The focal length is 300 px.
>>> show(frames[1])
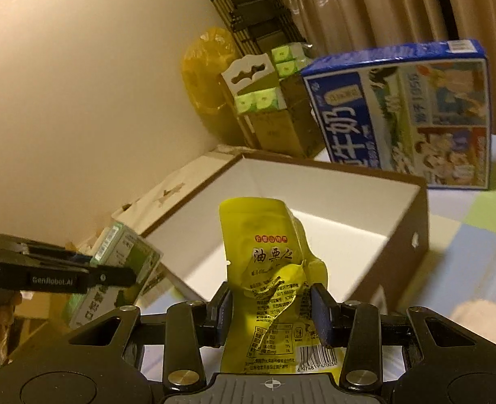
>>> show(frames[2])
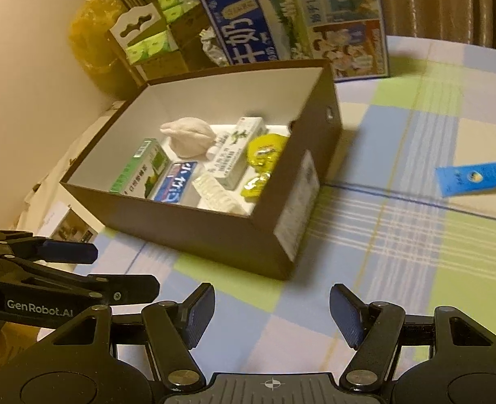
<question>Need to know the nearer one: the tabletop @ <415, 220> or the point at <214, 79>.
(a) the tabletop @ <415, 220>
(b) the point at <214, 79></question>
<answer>(a)</answer>
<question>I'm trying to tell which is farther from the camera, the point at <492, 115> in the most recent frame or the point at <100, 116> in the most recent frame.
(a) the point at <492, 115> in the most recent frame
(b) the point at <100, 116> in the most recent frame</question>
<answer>(b)</answer>
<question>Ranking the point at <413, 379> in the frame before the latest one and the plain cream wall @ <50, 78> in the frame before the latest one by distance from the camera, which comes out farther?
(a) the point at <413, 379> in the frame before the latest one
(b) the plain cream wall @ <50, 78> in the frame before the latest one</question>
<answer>(b)</answer>
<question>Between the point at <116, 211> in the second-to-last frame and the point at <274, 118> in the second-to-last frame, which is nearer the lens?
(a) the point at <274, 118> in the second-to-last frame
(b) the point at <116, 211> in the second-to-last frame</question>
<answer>(a)</answer>
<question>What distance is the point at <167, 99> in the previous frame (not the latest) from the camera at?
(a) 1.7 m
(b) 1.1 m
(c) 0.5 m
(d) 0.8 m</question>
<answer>(a)</answer>
